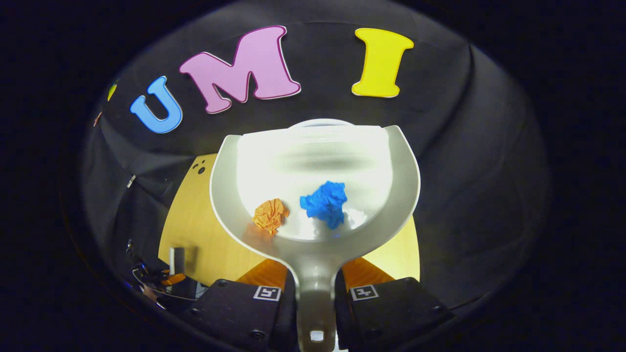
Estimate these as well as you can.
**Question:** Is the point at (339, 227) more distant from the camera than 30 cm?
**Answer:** no

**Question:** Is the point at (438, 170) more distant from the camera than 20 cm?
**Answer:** yes

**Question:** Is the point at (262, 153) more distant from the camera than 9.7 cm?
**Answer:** yes

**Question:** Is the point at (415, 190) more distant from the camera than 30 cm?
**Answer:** no

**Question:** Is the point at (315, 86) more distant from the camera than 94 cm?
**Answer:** no

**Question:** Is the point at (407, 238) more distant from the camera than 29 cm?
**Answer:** yes

